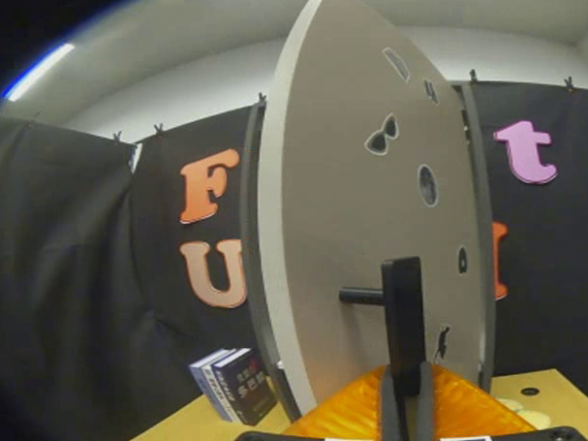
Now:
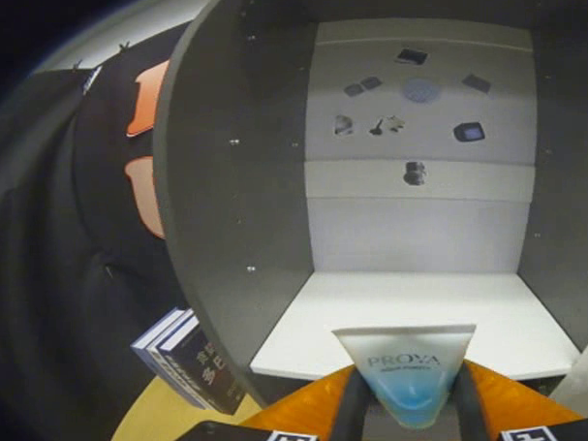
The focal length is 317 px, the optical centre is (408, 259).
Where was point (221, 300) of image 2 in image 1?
[265, 322]
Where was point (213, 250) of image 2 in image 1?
[264, 295]
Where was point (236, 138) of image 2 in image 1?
hidden
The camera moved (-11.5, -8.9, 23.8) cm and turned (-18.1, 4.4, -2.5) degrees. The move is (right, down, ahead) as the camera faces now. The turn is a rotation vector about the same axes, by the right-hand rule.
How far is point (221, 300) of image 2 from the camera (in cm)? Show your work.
In image 1: (265, 322)
Lens distortion: too large to triangulate
Estimated depth ≈ 25.7 cm
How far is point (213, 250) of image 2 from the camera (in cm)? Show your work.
In image 1: (264, 295)
Lens distortion: too large to triangulate
Estimated depth ≈ 24.5 cm
